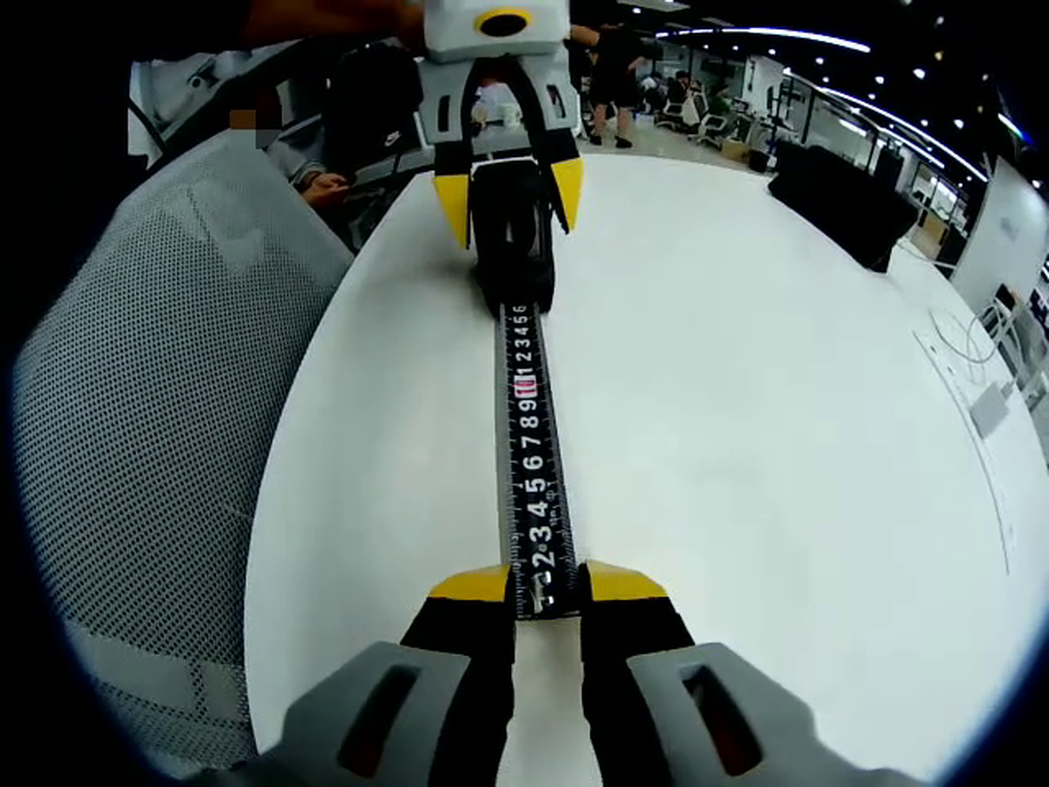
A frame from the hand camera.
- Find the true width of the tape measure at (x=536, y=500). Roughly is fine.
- About 1 in
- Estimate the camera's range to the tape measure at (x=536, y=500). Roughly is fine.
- About 5 in
